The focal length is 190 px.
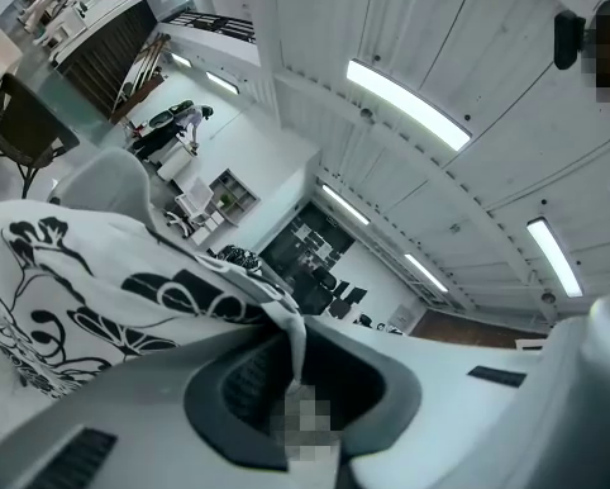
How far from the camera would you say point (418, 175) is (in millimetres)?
2178

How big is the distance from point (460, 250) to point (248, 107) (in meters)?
4.769

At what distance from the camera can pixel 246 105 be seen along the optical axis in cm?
322.2

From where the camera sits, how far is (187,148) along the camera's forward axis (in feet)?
8.924

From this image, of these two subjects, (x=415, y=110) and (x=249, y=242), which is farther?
(x=249, y=242)

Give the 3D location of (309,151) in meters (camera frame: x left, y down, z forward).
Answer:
(-0.093, -1.667, 3.169)

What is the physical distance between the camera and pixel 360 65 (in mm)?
1085

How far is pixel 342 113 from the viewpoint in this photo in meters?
1.927

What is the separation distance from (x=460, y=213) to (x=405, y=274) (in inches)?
125.16

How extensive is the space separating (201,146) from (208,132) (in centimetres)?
34.7

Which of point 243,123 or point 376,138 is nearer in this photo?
point 376,138

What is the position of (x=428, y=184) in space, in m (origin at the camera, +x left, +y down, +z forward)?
(-1.612, -0.737, 2.170)

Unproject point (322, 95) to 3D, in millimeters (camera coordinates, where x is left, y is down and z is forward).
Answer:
(-237, -1832, 1942)

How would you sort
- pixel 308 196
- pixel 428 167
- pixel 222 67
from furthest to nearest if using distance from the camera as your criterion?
pixel 308 196 → pixel 222 67 → pixel 428 167

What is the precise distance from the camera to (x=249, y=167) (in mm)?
3039

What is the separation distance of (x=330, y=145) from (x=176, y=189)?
9.458 feet

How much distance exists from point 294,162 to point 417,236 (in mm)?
2653

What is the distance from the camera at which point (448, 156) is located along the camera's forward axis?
5.304 ft

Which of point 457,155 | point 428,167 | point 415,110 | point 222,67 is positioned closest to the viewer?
point 415,110

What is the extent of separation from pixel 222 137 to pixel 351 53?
8.964 ft

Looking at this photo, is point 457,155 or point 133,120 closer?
point 457,155

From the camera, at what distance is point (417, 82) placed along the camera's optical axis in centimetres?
120.0

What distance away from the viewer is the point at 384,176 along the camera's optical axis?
2.701m
